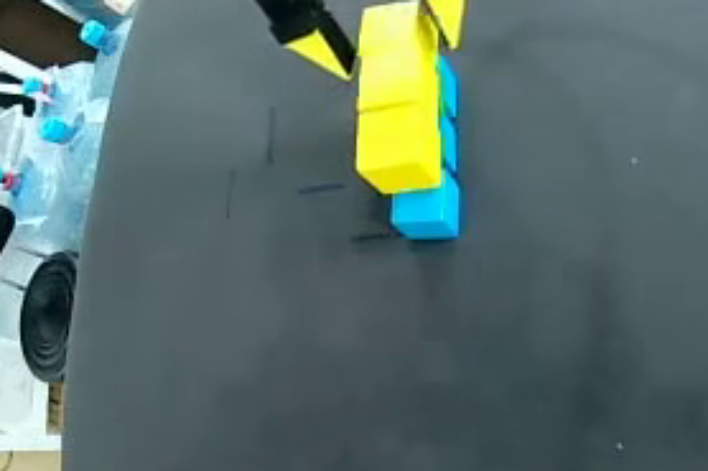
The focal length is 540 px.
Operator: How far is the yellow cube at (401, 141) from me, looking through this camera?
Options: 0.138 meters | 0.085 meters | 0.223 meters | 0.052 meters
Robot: 0.223 meters
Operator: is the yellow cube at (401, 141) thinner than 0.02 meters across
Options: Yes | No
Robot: No
